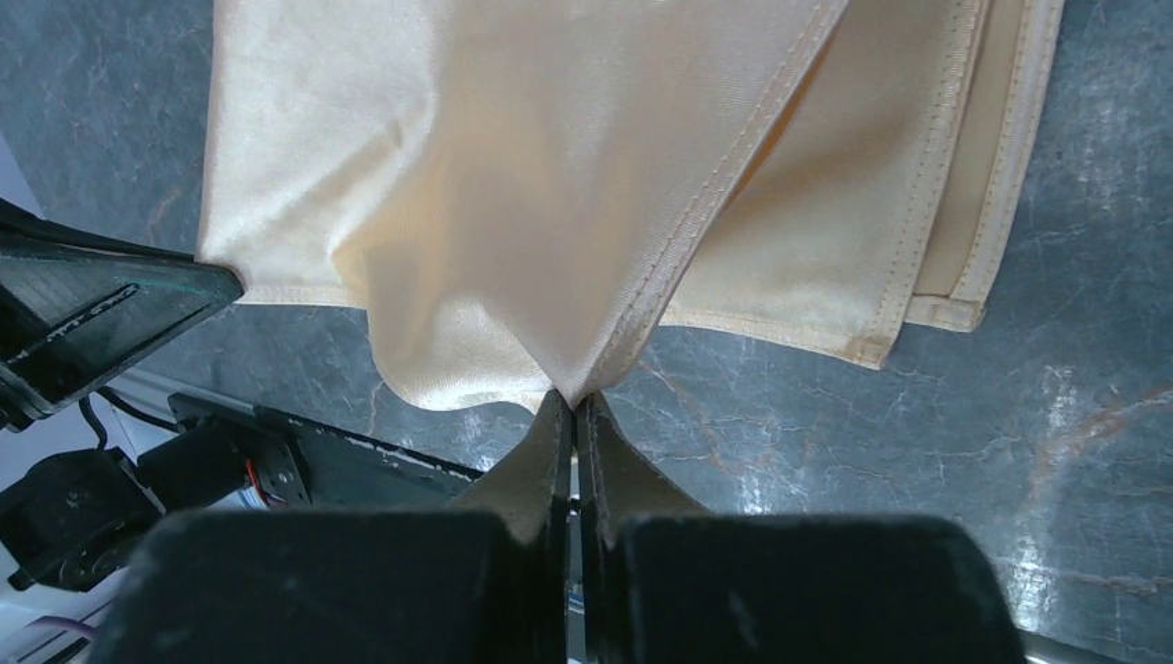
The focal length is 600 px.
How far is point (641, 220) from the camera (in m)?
0.159
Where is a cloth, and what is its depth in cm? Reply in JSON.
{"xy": [486, 159], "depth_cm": 20.6}
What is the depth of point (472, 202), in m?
0.207
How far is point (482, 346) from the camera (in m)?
0.192
